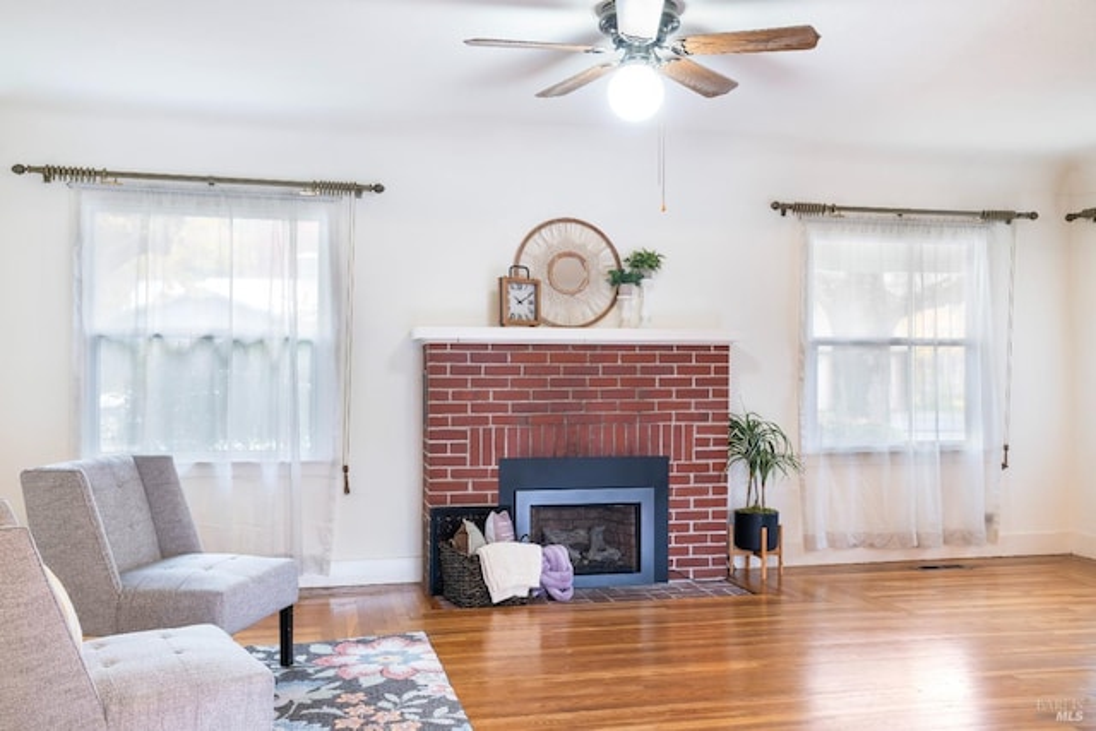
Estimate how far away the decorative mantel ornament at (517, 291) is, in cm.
507.4
